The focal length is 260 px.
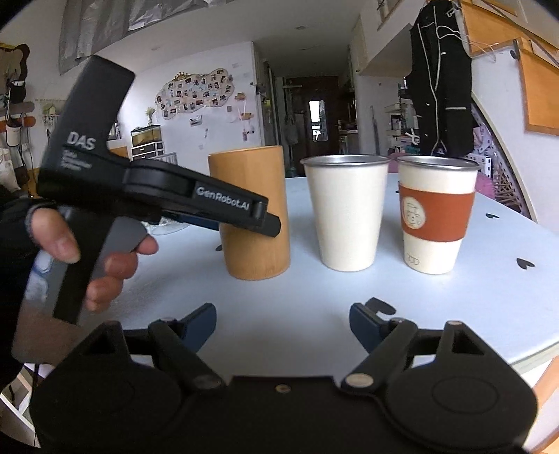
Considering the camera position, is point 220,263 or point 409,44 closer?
point 220,263

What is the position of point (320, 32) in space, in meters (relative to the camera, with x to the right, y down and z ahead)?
(0.355, -2.100, 1.952)

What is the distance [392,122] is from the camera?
175.6 centimetres

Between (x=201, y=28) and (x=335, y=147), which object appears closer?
(x=201, y=28)

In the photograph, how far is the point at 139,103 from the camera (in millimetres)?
2374

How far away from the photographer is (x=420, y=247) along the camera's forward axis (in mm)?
211

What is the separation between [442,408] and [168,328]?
0.09m

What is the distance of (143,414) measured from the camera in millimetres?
39

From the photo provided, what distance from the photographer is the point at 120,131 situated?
2.51 metres

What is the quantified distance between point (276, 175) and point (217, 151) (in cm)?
262.5

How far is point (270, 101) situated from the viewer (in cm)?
301.9

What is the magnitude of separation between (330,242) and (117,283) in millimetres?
178

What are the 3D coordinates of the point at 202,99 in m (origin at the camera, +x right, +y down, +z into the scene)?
(-0.872, -1.519, 2.358)

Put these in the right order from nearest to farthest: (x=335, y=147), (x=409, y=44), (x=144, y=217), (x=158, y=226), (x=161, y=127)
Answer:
(x=144, y=217)
(x=158, y=226)
(x=409, y=44)
(x=161, y=127)
(x=335, y=147)

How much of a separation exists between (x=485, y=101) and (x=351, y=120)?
3.87 meters

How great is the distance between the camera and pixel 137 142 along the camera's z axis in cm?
241.9

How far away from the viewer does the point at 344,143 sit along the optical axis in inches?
148.40

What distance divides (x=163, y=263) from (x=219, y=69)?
271.7cm

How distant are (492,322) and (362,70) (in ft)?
7.98

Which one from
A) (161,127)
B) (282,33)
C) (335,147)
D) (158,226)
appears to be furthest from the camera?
(335,147)

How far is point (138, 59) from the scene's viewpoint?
184.3cm

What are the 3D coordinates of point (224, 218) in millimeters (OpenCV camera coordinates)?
(-34, -13, 143)

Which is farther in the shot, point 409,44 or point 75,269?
point 409,44
